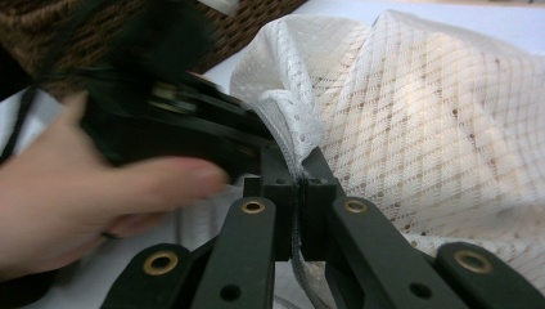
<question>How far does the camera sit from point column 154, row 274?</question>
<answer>5.4 cm from the camera.</answer>
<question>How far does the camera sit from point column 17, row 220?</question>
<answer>12.3 cm from the camera.</answer>
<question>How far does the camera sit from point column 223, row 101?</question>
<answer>17.8 cm from the camera.</answer>
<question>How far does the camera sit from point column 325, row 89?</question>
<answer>16.8 cm from the camera.</answer>
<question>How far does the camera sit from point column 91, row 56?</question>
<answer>25.5 cm from the camera.</answer>
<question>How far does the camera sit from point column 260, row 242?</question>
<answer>6.0 cm from the camera.</answer>
